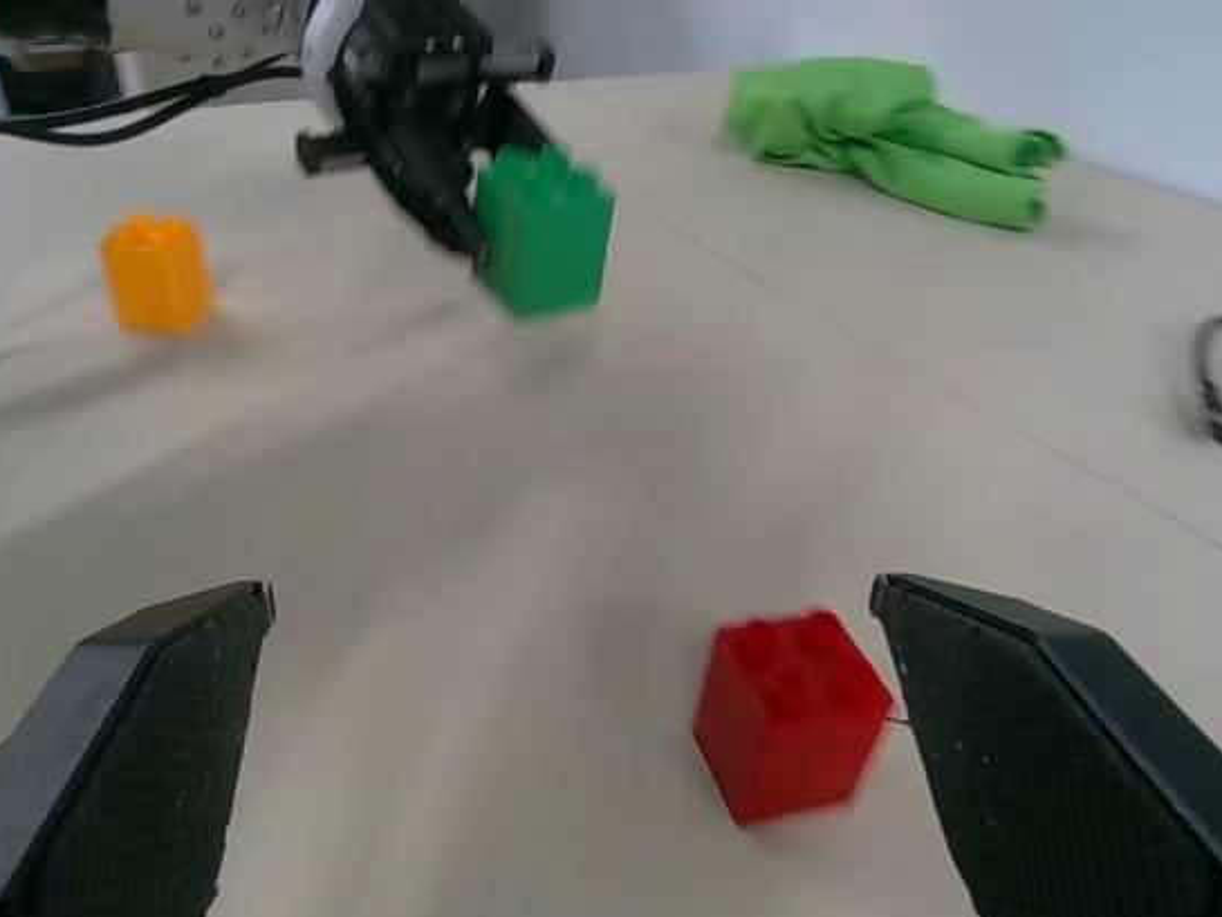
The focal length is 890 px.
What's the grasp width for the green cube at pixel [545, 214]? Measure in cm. 4.5 centimeters or so.
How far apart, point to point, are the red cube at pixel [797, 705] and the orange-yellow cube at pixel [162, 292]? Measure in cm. Estimated: 31.7 centimeters.
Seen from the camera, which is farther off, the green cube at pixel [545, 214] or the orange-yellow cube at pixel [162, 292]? The orange-yellow cube, by depth.
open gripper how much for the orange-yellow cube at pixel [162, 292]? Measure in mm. I'd estimate 40 millimeters.
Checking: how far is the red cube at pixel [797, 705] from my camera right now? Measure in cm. Its depth is about 19.3 centimeters.
